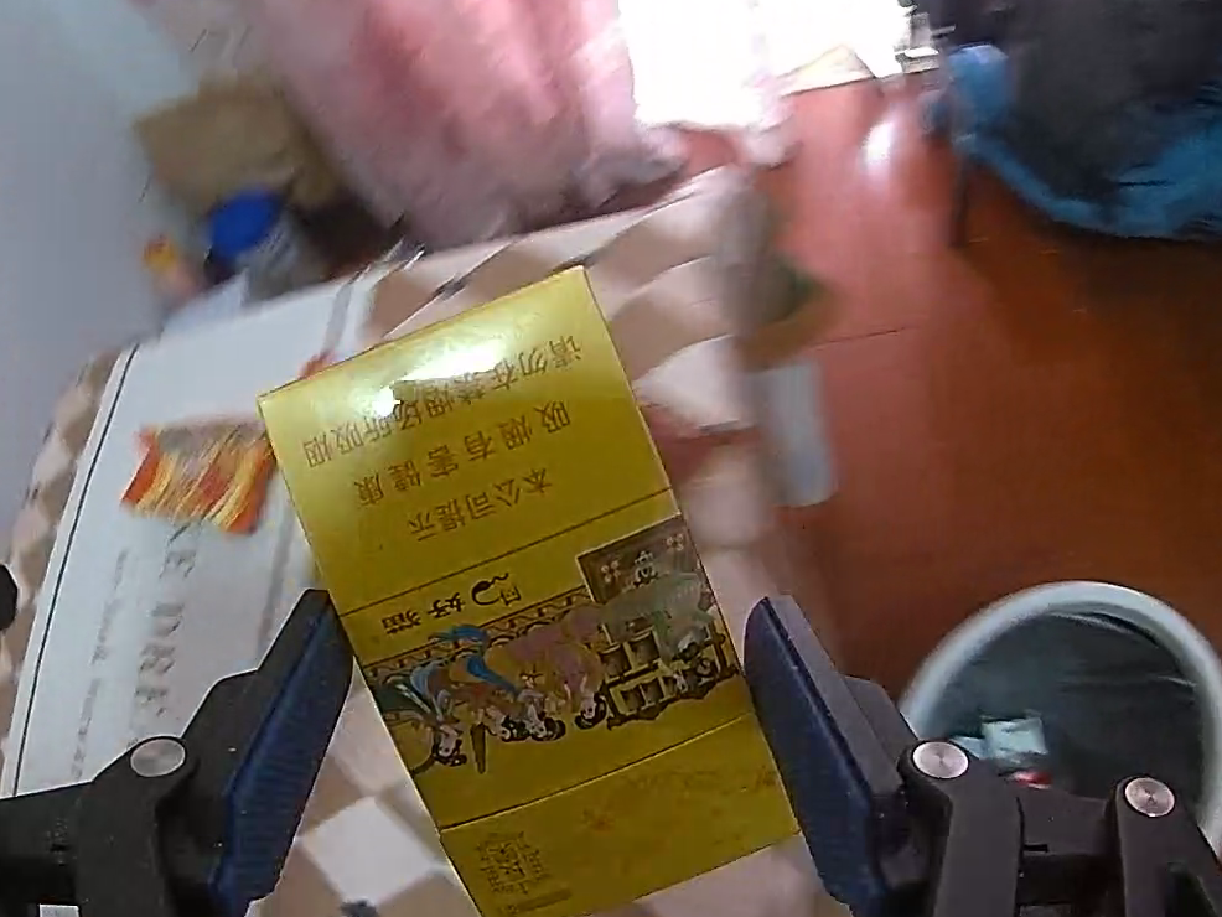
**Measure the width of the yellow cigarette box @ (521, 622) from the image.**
6 cm.

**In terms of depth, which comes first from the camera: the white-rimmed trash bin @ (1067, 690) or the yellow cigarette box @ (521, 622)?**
The yellow cigarette box.

